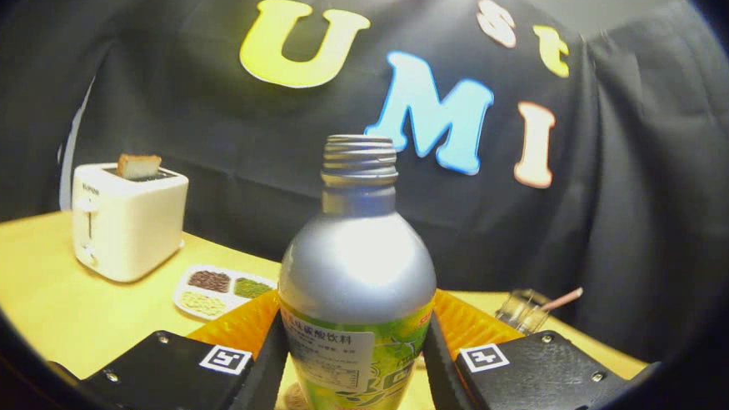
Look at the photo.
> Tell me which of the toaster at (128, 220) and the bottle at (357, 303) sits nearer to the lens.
the bottle
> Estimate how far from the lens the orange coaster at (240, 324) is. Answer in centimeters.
10.1 centimeters
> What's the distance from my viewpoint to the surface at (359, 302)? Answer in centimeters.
8.6 centimeters
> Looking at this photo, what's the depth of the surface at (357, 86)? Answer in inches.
23.4 inches
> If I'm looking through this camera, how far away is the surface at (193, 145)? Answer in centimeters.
53.7 centimeters
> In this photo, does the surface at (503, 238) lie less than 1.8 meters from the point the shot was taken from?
yes
